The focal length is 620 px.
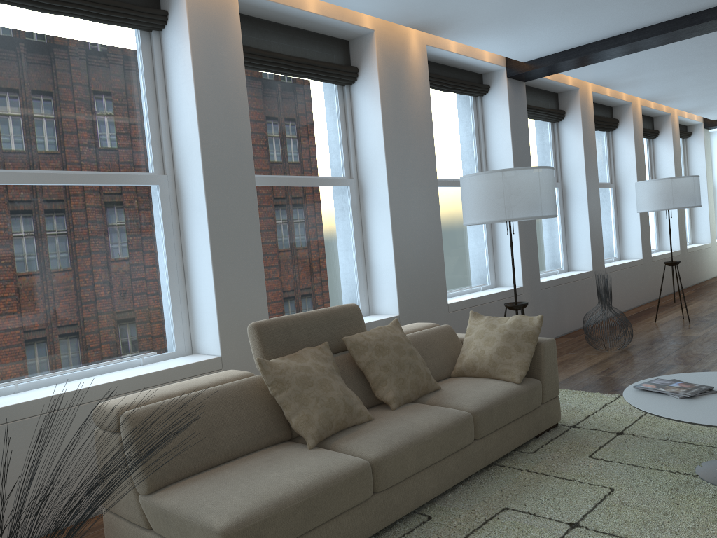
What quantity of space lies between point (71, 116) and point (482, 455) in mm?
3001

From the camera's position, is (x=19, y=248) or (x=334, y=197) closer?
(x=19, y=248)

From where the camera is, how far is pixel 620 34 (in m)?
5.73

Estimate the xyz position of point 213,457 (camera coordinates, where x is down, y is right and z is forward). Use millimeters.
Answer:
(815, -630, 2691)

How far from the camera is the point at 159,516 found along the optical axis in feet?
7.90

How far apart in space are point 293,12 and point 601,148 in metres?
6.28

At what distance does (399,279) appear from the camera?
514cm

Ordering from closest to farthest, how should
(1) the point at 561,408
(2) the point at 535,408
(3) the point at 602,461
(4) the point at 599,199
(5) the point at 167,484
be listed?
1. (5) the point at 167,484
2. (3) the point at 602,461
3. (2) the point at 535,408
4. (1) the point at 561,408
5. (4) the point at 599,199

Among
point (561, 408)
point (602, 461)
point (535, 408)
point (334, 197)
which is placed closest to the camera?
point (602, 461)

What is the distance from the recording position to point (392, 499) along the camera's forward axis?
9.04 feet

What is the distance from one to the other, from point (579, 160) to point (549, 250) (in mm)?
1234

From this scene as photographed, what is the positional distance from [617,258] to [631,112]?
2.17 m

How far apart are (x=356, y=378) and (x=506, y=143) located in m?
4.06

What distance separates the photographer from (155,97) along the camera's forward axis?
3995 millimetres

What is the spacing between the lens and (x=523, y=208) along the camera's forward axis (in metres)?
4.37

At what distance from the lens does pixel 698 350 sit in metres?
5.86

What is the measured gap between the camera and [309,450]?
280 cm

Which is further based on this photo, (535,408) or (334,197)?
(334,197)

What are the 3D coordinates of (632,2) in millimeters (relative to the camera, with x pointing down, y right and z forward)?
(-2105, 2166, 4907)

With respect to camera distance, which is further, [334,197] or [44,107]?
[334,197]

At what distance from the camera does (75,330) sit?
3548 mm

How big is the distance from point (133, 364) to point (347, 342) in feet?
4.49

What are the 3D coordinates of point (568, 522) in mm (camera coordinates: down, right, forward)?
(1096, 908, 2688)
